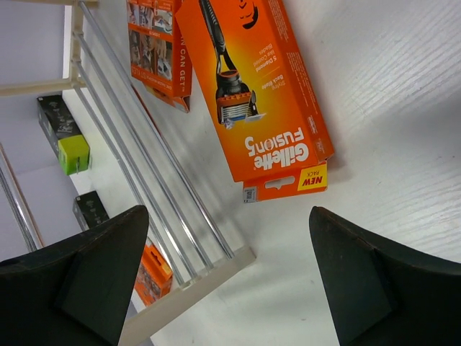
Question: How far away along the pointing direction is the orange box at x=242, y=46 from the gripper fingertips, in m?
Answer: 0.14 metres

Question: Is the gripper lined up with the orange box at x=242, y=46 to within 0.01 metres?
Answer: no

